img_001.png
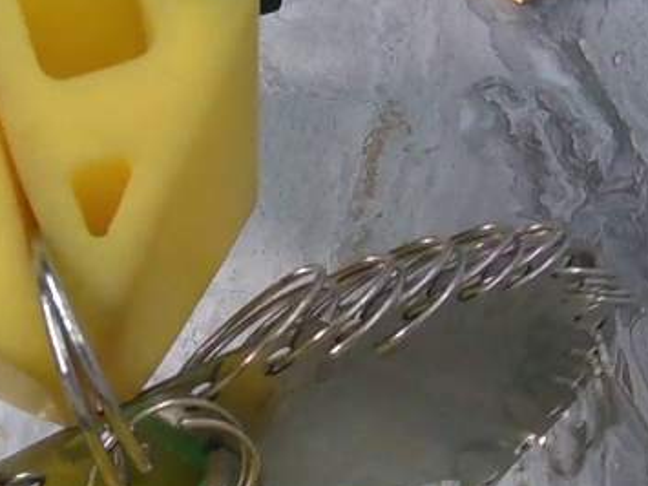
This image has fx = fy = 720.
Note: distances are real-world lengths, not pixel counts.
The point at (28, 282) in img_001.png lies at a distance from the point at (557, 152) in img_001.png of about 34 centimeters.
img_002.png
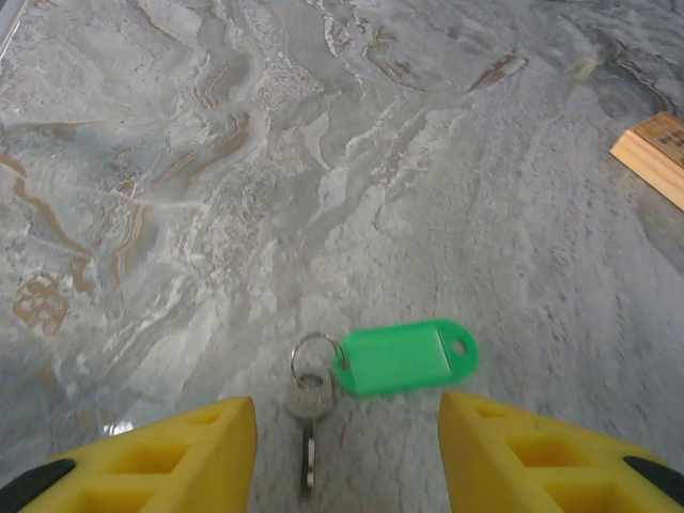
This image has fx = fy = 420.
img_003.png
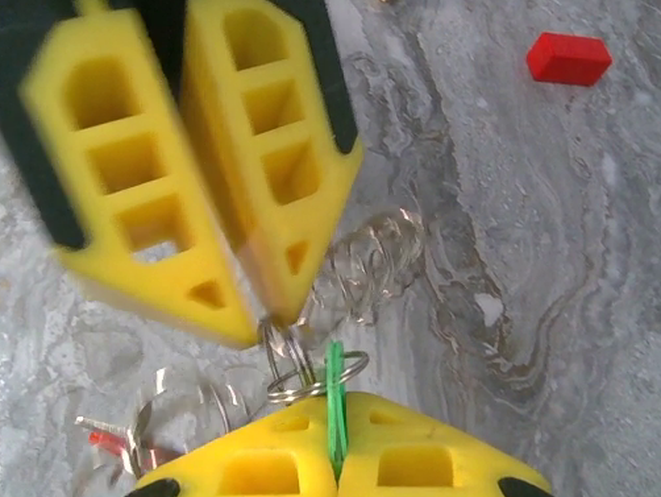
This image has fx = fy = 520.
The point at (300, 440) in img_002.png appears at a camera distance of 12 centimeters.
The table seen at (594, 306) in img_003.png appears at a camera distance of 34 centimeters.
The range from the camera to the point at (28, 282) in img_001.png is 5 centimeters.
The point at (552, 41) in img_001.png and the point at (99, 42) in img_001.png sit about 39 centimeters from each other.
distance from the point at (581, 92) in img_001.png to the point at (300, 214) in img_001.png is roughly 17 centimeters
